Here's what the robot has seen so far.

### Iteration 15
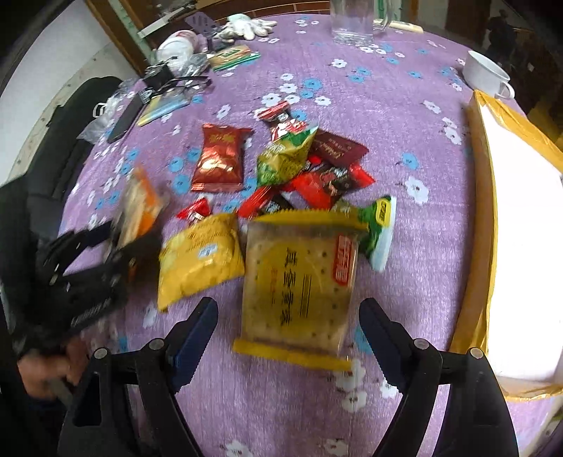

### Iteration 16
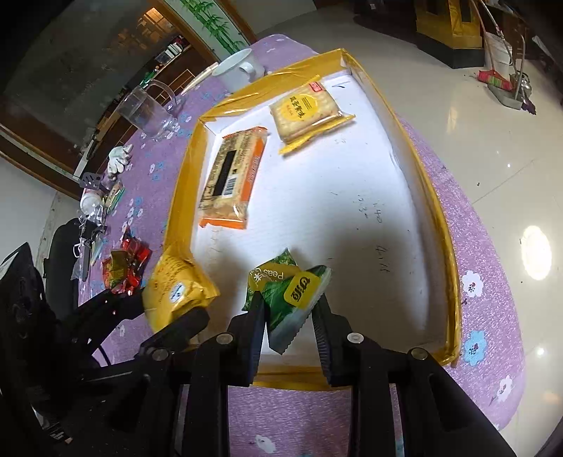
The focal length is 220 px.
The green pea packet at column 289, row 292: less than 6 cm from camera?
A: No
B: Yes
A
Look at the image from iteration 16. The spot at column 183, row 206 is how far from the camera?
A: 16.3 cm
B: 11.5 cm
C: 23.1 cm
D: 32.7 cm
C
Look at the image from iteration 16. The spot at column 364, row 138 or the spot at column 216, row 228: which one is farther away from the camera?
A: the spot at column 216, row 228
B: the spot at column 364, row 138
A
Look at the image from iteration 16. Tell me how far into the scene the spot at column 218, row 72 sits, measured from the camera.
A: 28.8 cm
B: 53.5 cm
A
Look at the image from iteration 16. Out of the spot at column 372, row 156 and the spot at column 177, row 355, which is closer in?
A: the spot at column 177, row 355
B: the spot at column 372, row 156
A
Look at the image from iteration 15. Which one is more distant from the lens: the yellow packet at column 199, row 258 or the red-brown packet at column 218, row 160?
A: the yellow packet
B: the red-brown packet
B
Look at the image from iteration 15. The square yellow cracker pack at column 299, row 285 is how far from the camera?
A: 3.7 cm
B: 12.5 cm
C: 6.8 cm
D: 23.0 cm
B
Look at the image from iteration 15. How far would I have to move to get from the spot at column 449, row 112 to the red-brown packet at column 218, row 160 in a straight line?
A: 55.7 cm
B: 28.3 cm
B
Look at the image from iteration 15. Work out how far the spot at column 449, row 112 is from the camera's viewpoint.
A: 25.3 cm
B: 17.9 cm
B
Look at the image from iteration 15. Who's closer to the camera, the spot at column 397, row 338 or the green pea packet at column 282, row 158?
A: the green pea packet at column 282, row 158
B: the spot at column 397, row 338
B
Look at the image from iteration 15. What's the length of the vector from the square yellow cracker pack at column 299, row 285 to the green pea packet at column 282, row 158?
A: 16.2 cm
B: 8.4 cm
B
